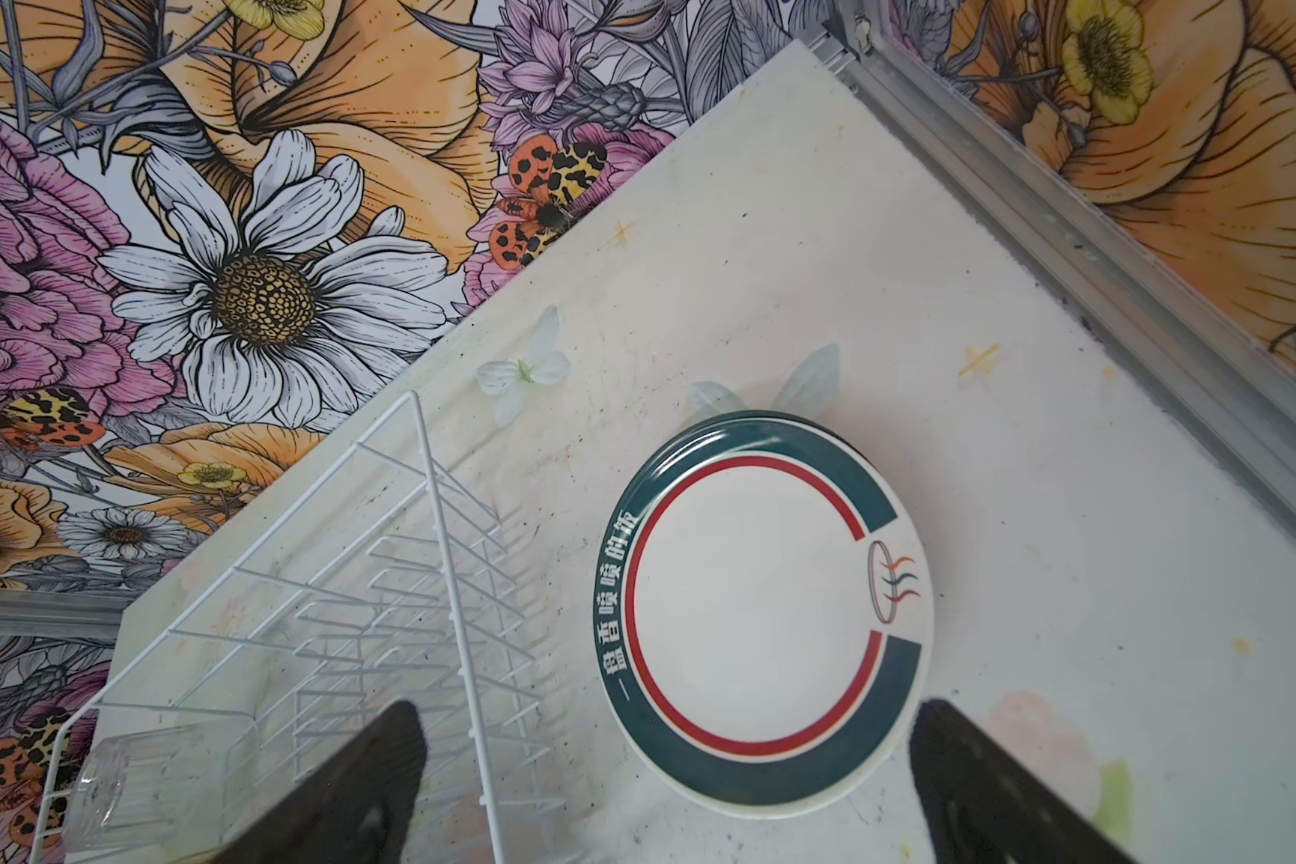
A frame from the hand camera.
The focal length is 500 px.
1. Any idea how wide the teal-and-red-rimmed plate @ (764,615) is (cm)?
Something like 17.7 centimetres.
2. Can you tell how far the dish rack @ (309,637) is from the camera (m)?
Approximately 0.490 metres.
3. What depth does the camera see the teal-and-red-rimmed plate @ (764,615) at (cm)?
It's 25.8 centimetres away.
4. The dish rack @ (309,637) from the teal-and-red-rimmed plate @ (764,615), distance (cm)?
Around 47.1 centimetres.
